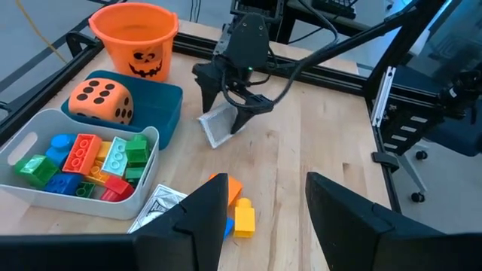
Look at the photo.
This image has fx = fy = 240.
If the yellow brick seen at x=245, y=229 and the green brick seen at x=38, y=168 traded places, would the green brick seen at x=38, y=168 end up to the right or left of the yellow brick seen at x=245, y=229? right
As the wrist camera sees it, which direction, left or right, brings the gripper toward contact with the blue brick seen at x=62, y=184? left
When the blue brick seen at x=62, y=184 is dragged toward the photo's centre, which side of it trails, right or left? left
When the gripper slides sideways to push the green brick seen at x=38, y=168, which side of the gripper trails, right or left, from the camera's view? right
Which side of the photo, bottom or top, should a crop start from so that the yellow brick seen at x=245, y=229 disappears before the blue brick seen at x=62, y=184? bottom
